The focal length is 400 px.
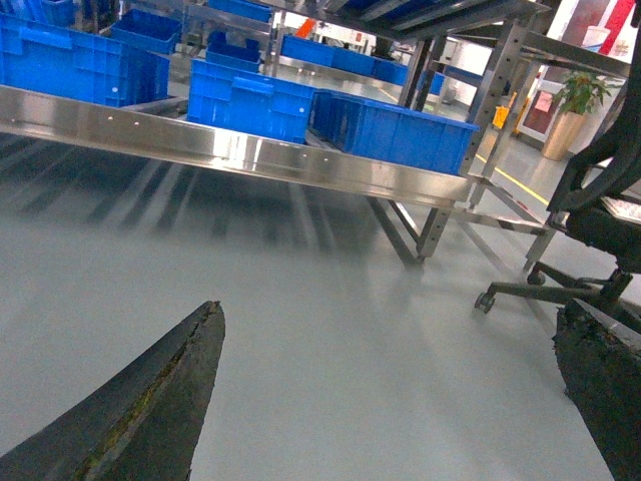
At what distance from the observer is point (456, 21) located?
1.347m

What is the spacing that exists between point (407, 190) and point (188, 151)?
0.624 meters

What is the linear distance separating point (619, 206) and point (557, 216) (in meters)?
0.230

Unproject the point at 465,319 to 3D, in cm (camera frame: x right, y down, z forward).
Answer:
(40.9, 21.6, 122.1)

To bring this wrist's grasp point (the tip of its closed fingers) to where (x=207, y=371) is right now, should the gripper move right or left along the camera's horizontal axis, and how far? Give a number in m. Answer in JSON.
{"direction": "left", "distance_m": 0.038}

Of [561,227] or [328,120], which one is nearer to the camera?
[561,227]

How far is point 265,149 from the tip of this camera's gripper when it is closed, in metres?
1.029

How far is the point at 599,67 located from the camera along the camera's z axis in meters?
1.309

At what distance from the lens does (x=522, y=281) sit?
1562 mm

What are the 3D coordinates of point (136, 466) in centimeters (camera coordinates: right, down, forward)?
(-3.4, 3.9, 7.0)

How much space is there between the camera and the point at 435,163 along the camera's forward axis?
1.197 m

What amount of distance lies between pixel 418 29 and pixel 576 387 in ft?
6.006

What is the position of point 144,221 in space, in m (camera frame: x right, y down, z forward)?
(-0.571, -0.081, 1.223)

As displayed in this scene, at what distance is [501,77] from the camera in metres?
1.193

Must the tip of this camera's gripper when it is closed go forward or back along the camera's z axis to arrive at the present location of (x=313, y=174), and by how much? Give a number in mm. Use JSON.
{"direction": "forward", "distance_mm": 1022}

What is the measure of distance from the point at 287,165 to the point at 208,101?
0.841ft

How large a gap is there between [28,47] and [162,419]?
1.192 m

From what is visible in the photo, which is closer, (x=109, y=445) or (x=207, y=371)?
(x=109, y=445)

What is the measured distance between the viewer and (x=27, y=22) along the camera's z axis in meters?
0.896

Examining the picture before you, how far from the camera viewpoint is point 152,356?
0.255 ft

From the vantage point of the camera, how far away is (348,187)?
45.46 inches

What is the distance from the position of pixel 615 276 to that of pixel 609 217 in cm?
24.2

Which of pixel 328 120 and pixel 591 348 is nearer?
pixel 591 348

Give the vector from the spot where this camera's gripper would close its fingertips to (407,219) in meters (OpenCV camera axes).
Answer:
(0.308, -0.141, 1.567)

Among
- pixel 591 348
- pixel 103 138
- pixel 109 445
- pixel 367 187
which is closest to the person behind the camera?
pixel 109 445

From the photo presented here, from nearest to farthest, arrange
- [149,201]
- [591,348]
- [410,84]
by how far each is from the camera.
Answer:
[591,348]
[149,201]
[410,84]

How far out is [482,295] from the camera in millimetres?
1318
